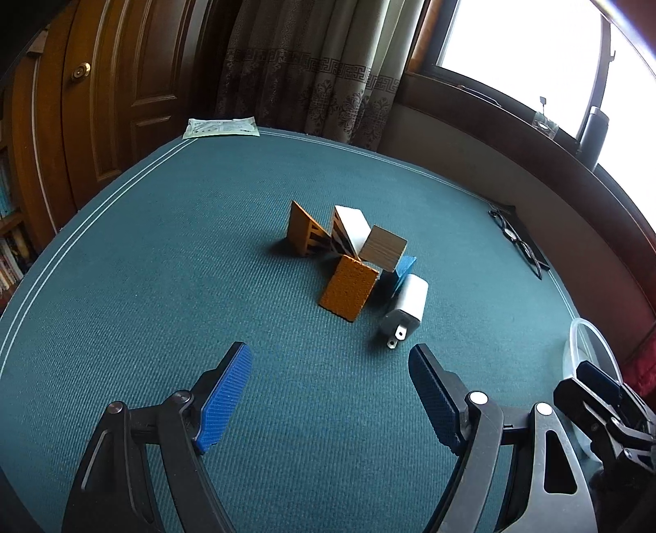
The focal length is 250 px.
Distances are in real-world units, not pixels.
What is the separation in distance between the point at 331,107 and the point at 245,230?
60.0 cm

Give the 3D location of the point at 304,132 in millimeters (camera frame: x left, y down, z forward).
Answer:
(73, -440, 670)

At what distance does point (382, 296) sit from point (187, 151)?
0.361 metres

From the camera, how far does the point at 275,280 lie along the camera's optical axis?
19.1 centimetres

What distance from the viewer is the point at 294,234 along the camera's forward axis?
0.213 metres

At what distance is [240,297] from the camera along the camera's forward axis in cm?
17.3

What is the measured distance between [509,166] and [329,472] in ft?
2.321

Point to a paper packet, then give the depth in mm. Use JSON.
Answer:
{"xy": [222, 128], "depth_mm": 390}

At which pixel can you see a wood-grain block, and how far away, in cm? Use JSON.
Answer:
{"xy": [383, 249], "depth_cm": 18.6}

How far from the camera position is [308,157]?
37.6cm

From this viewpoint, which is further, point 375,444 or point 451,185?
point 451,185

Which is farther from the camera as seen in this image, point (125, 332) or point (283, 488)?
point (125, 332)

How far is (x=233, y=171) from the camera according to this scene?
0.295 m

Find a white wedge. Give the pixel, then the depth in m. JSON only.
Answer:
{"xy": [349, 229], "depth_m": 0.200}

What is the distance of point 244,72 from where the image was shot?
1.918ft

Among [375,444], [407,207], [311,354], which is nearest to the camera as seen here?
[375,444]

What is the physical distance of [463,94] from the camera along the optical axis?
461 millimetres

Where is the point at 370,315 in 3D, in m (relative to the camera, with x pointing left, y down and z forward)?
(-0.032, 0.029, 0.190)

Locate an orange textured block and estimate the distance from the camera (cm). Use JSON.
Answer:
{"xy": [349, 287], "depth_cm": 18.2}

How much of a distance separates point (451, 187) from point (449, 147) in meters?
0.207

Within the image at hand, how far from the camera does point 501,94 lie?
0.436 metres

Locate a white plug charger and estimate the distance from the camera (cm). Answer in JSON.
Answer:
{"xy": [403, 312], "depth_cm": 16.0}
